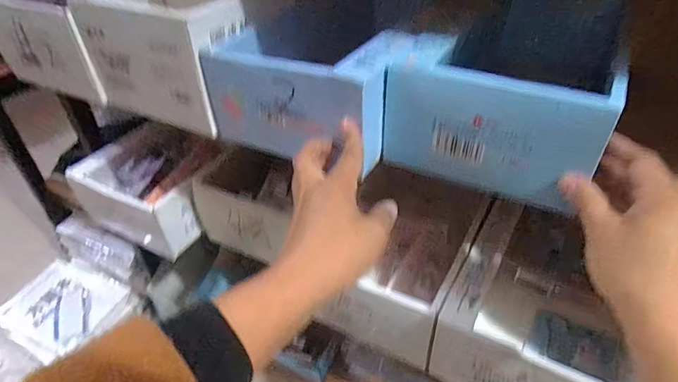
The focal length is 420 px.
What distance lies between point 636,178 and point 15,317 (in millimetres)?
1193

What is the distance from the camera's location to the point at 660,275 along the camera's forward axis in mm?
251

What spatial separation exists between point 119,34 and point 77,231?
2.440 ft

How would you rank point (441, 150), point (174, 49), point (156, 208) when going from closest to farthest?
point (441, 150)
point (174, 49)
point (156, 208)

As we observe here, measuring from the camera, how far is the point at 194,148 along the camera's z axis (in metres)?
0.66

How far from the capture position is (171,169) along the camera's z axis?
25.78 inches

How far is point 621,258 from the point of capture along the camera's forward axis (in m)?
0.27

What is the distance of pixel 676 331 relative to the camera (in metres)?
0.24

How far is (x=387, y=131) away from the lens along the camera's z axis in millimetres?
385

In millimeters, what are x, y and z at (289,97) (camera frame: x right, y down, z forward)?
(-45, -85, 377)

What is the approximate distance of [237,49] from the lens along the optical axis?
0.43m

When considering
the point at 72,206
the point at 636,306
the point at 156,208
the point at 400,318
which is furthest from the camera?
the point at 72,206

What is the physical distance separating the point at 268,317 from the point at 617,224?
0.778 feet

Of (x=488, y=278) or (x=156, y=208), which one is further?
(x=156, y=208)

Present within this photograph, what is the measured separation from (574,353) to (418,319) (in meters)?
0.20

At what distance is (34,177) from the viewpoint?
1.01 m

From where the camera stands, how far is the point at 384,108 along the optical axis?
0.37 meters

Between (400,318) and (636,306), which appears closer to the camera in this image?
(636,306)

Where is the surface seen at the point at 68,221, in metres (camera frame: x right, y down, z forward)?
(-0.651, 0.074, 0.996)

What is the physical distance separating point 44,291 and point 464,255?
0.98m

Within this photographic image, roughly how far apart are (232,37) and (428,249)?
0.35m

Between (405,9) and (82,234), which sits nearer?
(405,9)

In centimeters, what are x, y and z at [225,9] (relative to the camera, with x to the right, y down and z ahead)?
(-11.3, -18.1, 41.4)
